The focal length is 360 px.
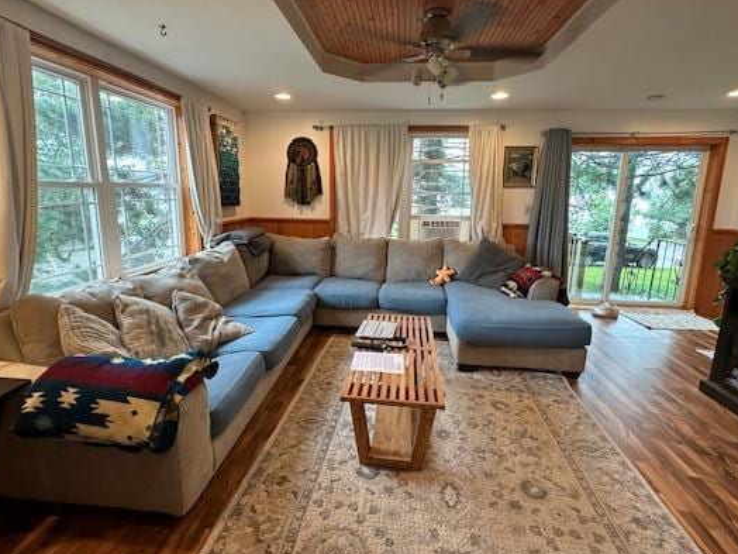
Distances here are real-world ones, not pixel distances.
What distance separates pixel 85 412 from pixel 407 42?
2807 mm

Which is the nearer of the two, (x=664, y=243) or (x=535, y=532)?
(x=535, y=532)

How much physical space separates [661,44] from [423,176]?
2.51 m

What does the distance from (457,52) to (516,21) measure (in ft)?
2.09

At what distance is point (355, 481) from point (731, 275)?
2827 mm

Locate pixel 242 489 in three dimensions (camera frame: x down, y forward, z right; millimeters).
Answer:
(951, 1695, -569)

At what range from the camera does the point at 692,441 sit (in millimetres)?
2097

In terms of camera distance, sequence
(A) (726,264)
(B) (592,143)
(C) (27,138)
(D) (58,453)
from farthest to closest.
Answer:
(B) (592,143) > (A) (726,264) > (C) (27,138) > (D) (58,453)

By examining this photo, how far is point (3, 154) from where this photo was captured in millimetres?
1618

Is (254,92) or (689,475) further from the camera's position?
(254,92)

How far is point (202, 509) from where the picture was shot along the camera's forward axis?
1598 millimetres

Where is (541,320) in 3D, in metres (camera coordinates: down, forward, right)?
(0.31, 2.69, 1.27)

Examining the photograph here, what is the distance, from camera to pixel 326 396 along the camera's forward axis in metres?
2.43

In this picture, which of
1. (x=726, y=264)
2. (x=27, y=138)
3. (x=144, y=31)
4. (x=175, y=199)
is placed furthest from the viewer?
(x=175, y=199)

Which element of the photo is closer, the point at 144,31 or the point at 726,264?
the point at 144,31

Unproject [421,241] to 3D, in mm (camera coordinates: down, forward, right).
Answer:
(-397, 3907, 572)

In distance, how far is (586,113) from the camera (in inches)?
154

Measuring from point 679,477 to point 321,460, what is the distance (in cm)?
176

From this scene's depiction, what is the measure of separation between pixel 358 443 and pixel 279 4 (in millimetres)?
2224

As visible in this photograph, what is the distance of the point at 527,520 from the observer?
5.13 feet

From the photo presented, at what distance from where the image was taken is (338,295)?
335 centimetres

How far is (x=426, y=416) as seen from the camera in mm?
1705

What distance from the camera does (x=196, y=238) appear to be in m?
3.38
